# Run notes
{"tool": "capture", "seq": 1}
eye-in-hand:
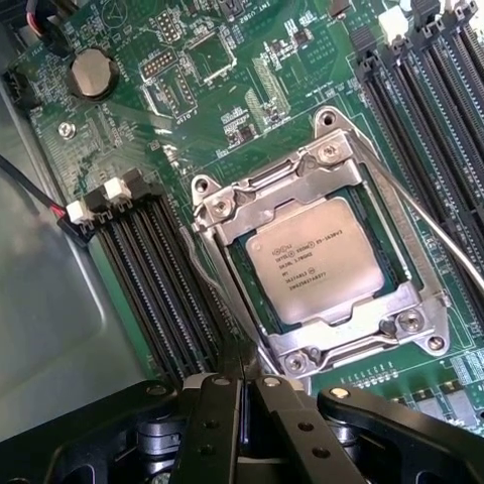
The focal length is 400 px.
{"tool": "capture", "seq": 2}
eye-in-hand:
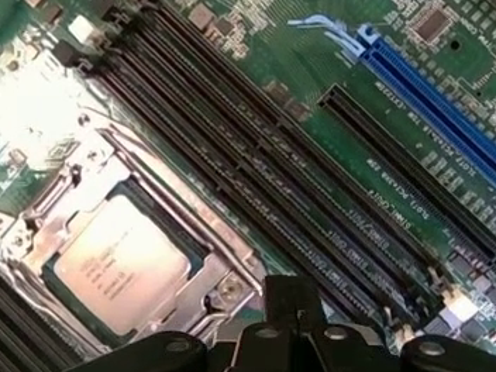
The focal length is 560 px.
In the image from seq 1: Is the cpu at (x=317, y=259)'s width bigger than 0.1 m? No.
